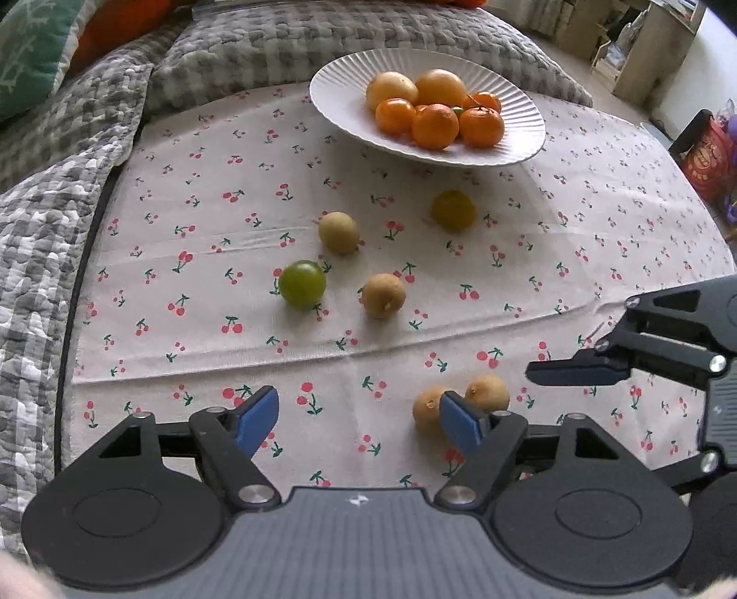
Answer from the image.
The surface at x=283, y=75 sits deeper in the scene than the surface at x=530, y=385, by eleven centimetres.
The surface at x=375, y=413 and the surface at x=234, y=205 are eighteen centimetres apart.
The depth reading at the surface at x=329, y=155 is twenty-seven centimetres.
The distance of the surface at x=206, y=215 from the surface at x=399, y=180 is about fifteen centimetres.
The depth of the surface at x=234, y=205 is twenty-four centimetres.
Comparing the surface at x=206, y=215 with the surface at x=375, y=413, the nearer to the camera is the surface at x=375, y=413.
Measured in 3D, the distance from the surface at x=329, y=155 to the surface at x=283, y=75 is fifteen centimetres.
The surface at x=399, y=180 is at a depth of twenty-six centimetres.
